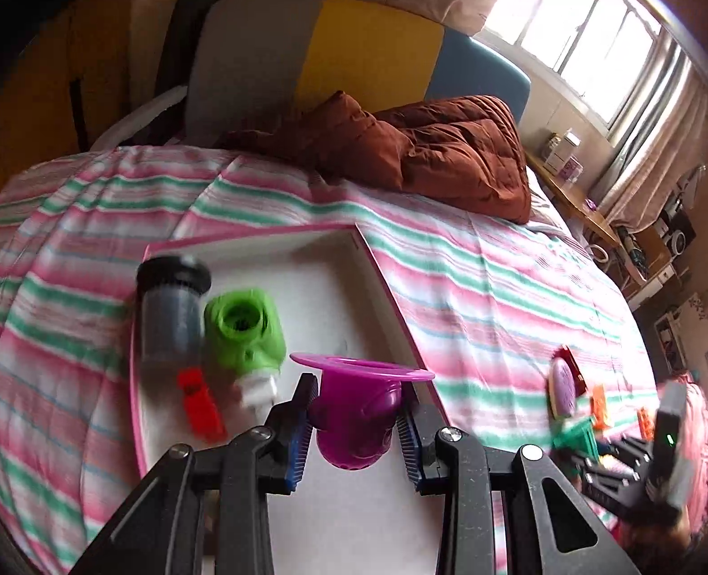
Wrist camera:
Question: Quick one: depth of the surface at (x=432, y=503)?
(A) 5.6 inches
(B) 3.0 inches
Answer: A

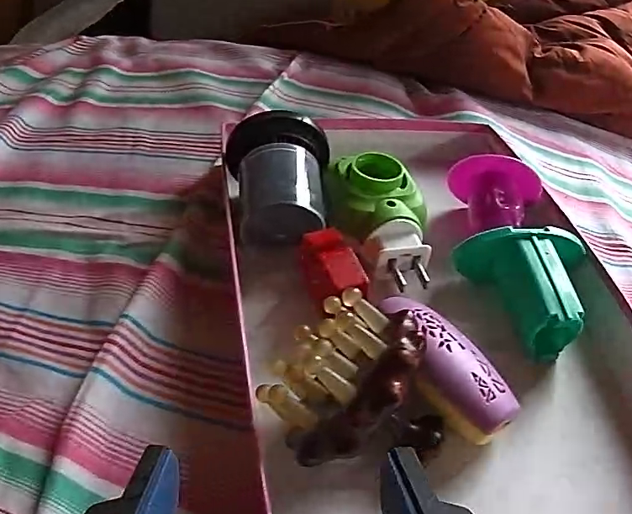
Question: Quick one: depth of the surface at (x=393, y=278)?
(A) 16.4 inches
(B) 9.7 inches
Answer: B

